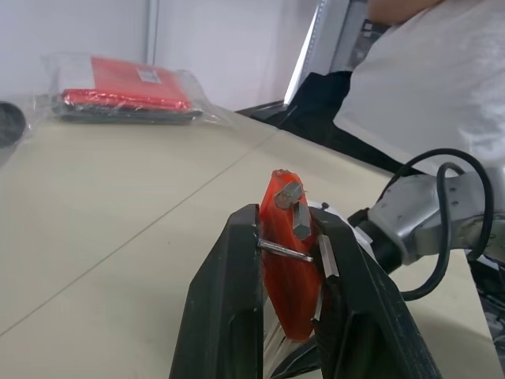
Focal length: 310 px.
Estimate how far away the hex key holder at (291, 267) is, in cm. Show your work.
Physical size ≈ 4.5 cm
Opposite edges: (283, 169), (297, 340)
Apparent size = √((297 − 283)² + (340 − 169)²) = 172 px
Distance = focal length × physical size ÷ apparent size = 310 × 4.5 ÷ 172 = 8.1 cm
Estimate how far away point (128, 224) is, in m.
0.34
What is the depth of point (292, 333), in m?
0.08
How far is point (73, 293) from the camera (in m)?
0.25
